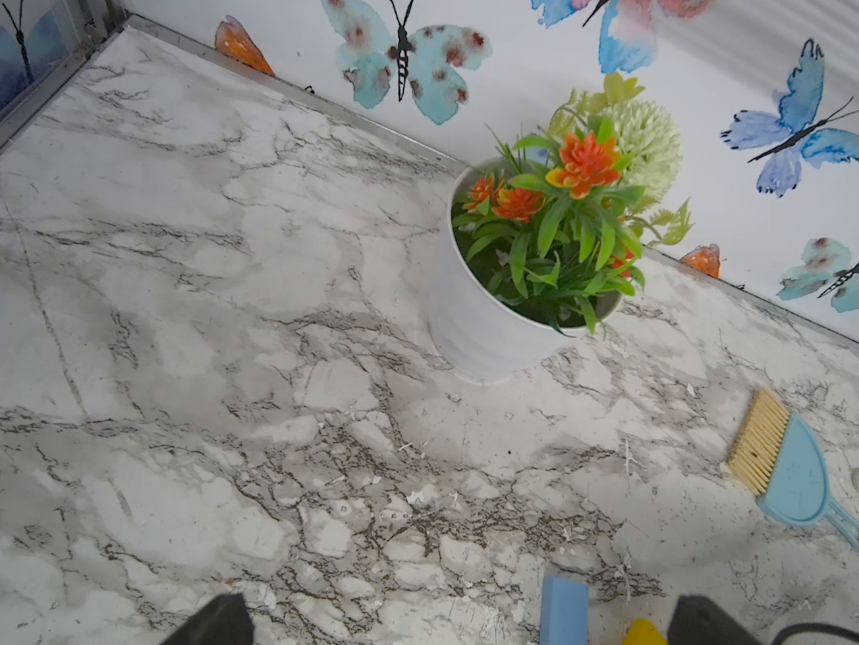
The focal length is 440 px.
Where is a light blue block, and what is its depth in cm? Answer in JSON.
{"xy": [562, 619], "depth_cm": 29.6}
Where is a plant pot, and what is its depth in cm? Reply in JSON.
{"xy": [487, 339], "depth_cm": 28.7}
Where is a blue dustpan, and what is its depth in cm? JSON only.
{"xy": [795, 500], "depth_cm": 41.8}
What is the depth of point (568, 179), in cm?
19.5
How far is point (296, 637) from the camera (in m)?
0.257
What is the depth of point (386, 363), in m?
0.343
